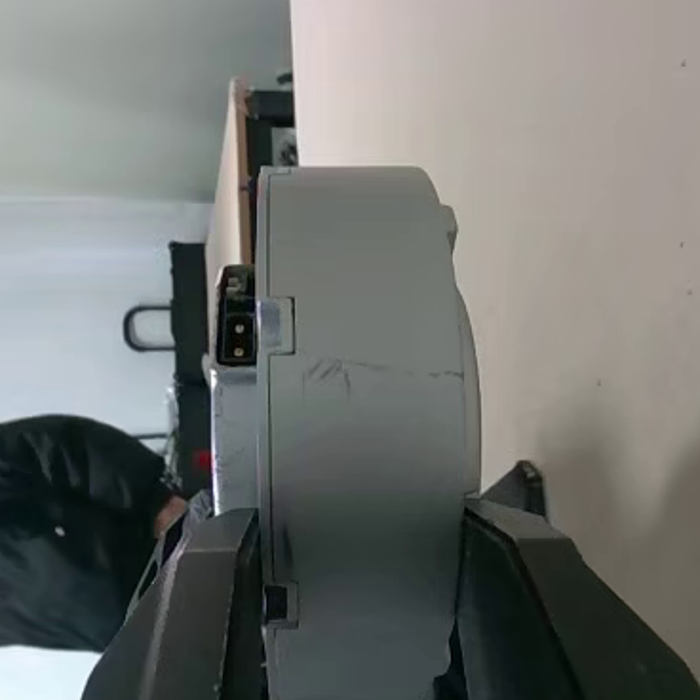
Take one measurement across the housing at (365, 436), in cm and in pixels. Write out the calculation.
True size ≈ 2.7 cm
Opposite edges: (261, 436), (480, 436)
Apparent size = 480 - 261 = 219 px
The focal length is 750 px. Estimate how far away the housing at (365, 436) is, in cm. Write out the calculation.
Depth = focal length × true size / apparent size = 750 × 2.7 / 219 = 9.2 cm
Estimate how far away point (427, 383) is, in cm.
9.3
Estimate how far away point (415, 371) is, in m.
0.093
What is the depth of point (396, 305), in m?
0.097
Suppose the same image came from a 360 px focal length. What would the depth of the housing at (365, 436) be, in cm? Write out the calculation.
Depth = focal length × true size / apparent size = 360 × 2.7 / 219 = 4.4 cm
